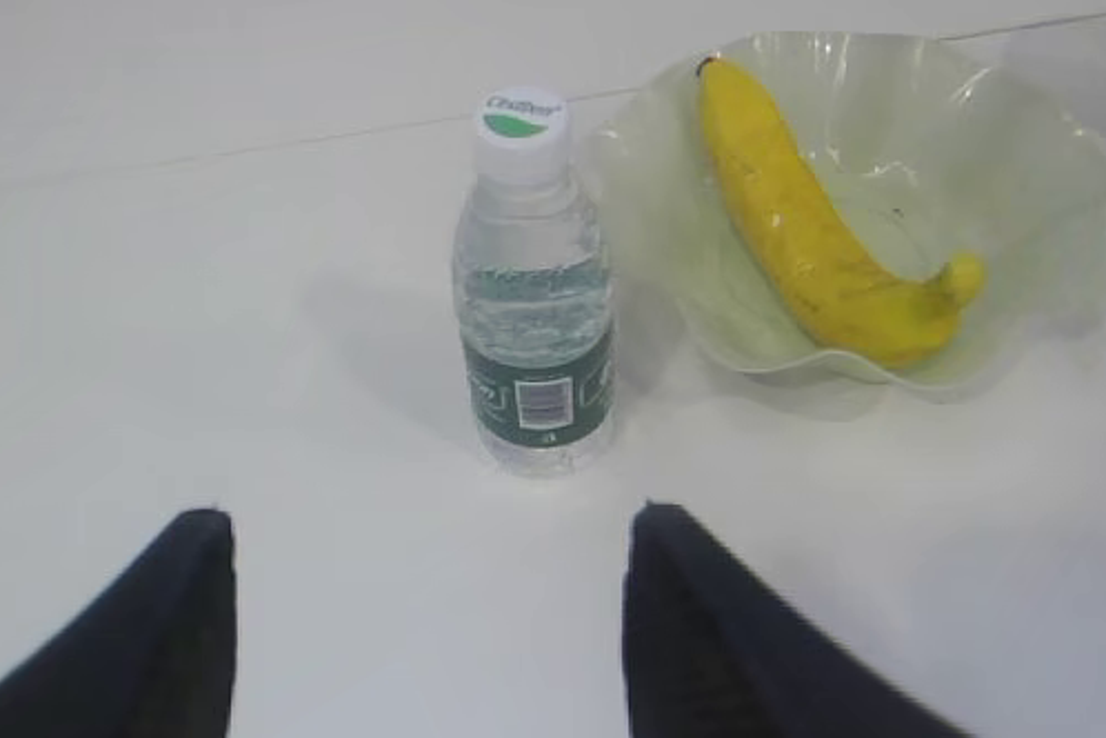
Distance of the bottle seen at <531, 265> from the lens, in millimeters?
That's 365 mm.
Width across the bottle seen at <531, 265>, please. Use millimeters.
Roughly 53 mm.
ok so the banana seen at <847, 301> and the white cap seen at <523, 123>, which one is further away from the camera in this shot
Probably the banana.
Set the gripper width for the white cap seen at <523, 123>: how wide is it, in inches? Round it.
1 in
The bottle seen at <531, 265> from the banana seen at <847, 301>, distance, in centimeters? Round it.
I'd say 15 cm.
